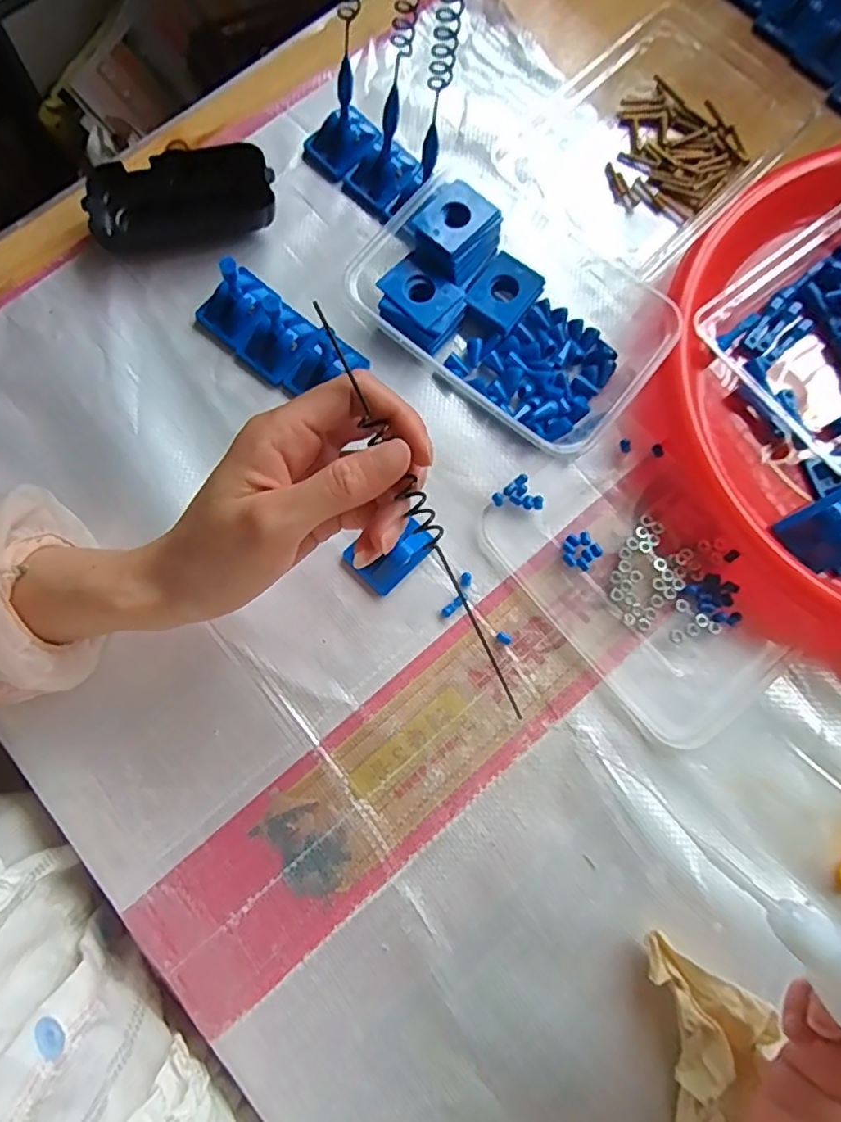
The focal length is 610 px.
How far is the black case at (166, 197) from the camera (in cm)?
37.3
